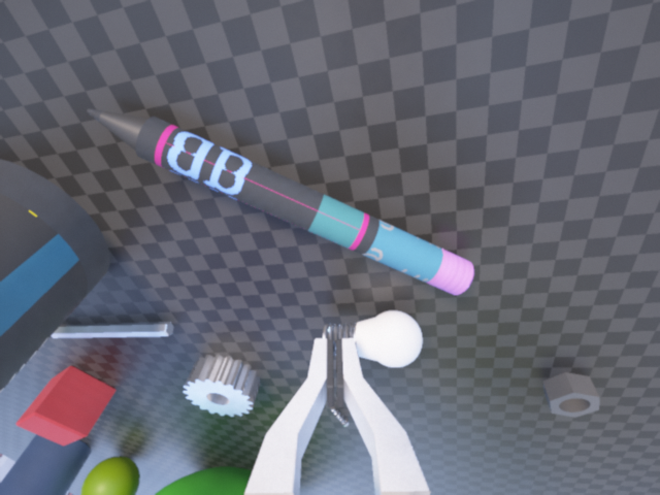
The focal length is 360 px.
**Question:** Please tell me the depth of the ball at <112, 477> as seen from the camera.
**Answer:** Approximately 28.9 cm.

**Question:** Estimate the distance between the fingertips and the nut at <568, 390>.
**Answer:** Approximately 10.8 cm.

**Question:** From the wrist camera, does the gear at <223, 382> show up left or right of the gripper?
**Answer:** Left.

